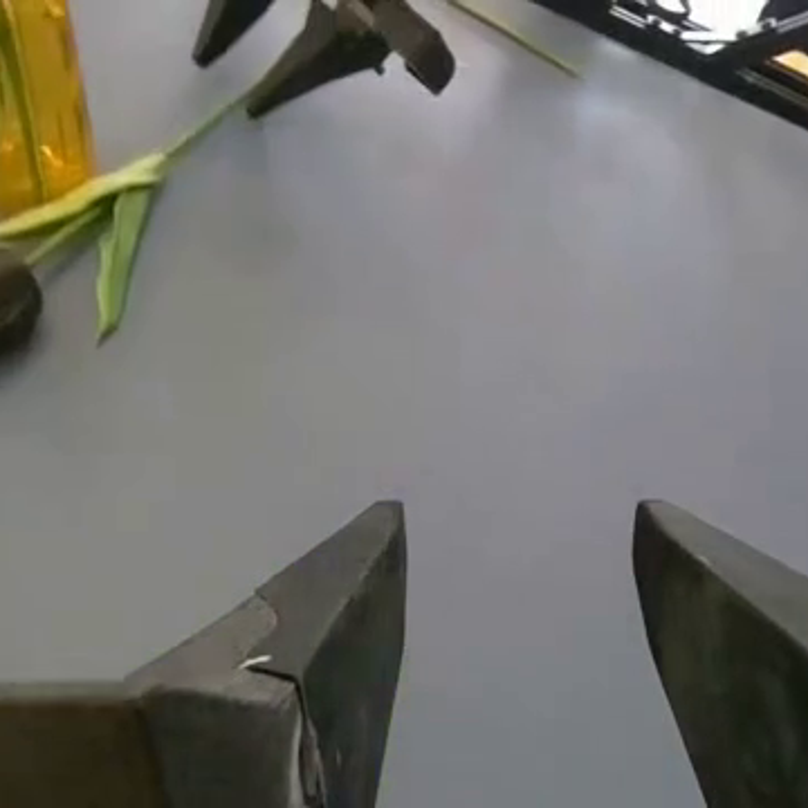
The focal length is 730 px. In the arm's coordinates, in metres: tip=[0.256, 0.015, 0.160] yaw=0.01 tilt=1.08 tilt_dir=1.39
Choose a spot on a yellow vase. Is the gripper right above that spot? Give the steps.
Yellow vase: pixel (5, 131)
Going straight down, the gripper lands at: (312, 789)
Error right in the image ≈ -0.162 m
Error up in the image ≈ 0.216 m
Image right, in the arm's axes = (cos(yaw), sin(yaw)) = (cos(0.01), sin(0.01)) = (1.000, 0.010)
Image up, in the arm's axes = (-sin(yaw), cos(yaw)) = (-0.010, 1.000)
Move = error right · image right + error up · image up = -0.162 · (1.000, 0.010) + 0.216 · (-0.010, 1.000) = (-0.164, 0.214) m
Goal = tip + move = (0.256, 0.015) + (-0.164, 0.214) = (0.092, 0.229) m
Distance to move = √((-0.164)² + 0.214²) = 0.270 m
Lined up (within 0.02 m)? 0.270 ≥ 0.02, so no
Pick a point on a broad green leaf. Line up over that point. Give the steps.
Broad green leaf: pixel (120, 243)
Going straight down, the gripper lands at: (312, 789)
Error right in the image ≈ -0.115 m
Error up in the image ≈ 0.207 m
Image right, in the arm's axes = (cos(yaw), sin(yaw)) = (cos(0.01), sin(0.01)) = (1.000, 0.010)
Image up, in the arm's axes = (-sin(yaw), cos(yaw)) = (-0.010, 1.000)
Move = error right · image right + error up · image up = -0.115 · (1.000, 0.010) + 0.207 · (-0.010, 1.000) = (-0.117, 0.206) m
Goal = tip + move = (0.256, 0.015) + (-0.117, 0.206) = (0.139, 0.221) m
Distance to move = √((-0.117)² + 0.206²) = 0.237 m
Lined up before moving (within 0.02 m)? 0.237 ≥ 0.02, so no
